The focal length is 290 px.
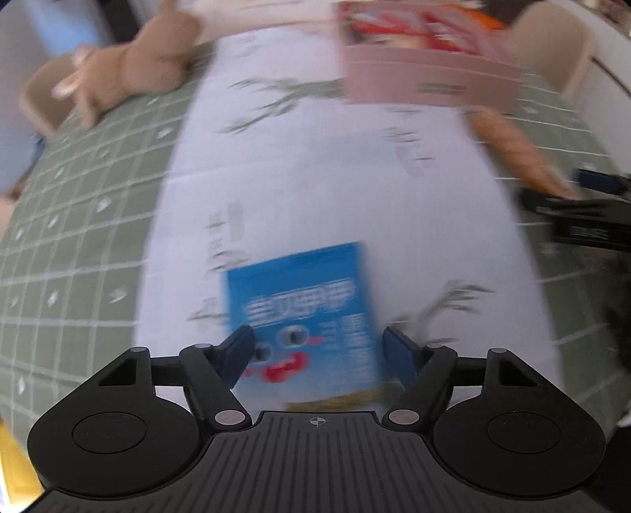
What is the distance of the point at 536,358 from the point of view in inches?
5.95

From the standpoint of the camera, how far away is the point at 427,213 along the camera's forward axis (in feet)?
0.676

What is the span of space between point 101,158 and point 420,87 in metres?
0.379

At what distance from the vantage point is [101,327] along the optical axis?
0.183 m

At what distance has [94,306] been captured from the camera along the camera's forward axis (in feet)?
0.628

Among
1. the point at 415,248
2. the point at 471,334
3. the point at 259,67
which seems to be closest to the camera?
the point at 471,334

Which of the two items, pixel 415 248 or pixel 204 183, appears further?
pixel 204 183

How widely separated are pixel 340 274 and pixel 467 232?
0.107 metres

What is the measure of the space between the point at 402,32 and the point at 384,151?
16.5cm

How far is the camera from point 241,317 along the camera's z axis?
0.155m

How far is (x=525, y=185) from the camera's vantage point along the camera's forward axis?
20.9cm

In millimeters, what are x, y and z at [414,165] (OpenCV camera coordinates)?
(82, -80, 228)

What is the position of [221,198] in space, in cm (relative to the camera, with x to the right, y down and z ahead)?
(-7.7, -5.0, 22.6)

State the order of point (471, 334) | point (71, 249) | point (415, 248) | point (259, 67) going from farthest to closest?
point (259, 67) > point (71, 249) > point (415, 248) > point (471, 334)

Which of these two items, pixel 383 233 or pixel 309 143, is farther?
pixel 309 143

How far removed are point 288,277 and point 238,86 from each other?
0.281 metres

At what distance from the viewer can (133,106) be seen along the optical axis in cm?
32.9

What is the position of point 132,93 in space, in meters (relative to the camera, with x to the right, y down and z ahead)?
(-0.272, -0.248, 0.321)

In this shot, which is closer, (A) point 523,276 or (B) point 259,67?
(A) point 523,276

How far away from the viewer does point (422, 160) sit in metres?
0.230

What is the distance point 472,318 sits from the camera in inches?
6.65

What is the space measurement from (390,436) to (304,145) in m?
0.238

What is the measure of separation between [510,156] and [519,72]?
113 mm
